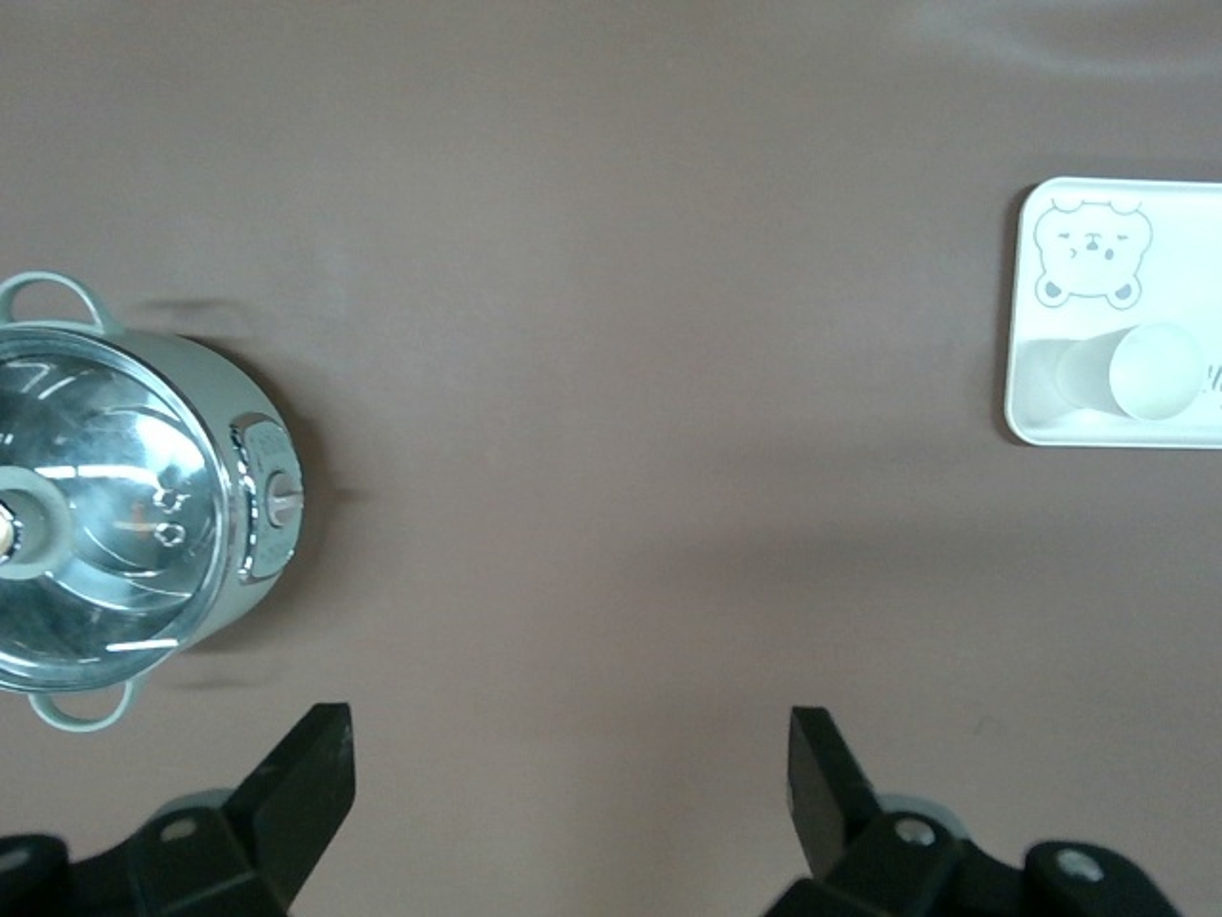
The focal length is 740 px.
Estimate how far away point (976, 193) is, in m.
0.613
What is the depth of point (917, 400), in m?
0.630
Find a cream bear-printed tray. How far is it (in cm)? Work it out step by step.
Pixel: (1117, 256)
Opposite edges: (1112, 446), (1117, 180)
Span in the image = sqrt((1117 - 1112)^2 + (446 - 180)^2) = 266 px
True span: about 22.3 cm
Distance from the camera = focal length * true span / span in the image = 740 * 22.3 / 266 = 62.0 cm
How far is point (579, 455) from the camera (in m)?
0.623
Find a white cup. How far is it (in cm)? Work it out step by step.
Pixel: (1142, 373)
Opposite edges: (1131, 327), (1131, 417)
Span in the image = 417 - 327 = 90 px
True span: about 6.6 cm
Distance from the camera = focal length * true span / span in the image = 740 * 6.6 / 90 = 54.3 cm
